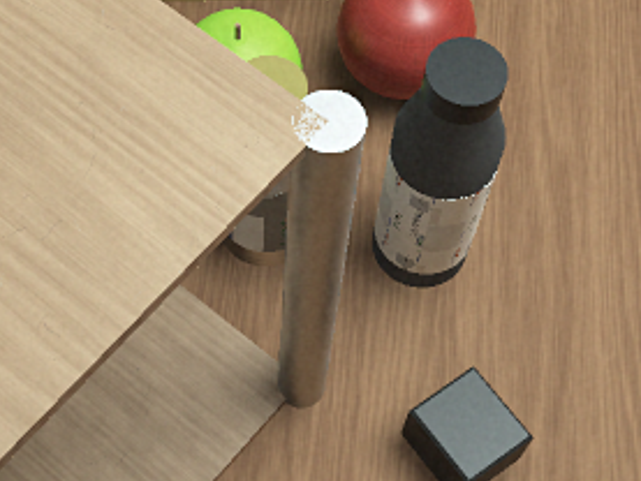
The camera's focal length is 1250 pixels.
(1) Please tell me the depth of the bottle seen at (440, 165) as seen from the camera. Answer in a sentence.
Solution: The range from the camera to the bottle seen at (440, 165) is 483 millimeters.
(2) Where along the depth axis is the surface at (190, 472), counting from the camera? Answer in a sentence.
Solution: From the viewpoint of this photo, the surface at (190, 472) is 526 millimeters away.
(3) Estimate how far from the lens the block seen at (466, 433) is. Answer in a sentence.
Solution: The depth of the block seen at (466, 433) is 512 millimeters.
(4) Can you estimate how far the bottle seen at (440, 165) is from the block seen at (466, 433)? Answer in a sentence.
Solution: The real-world distance between the block seen at (466, 433) and the bottle seen at (440, 165) is approximately 112 millimeters.
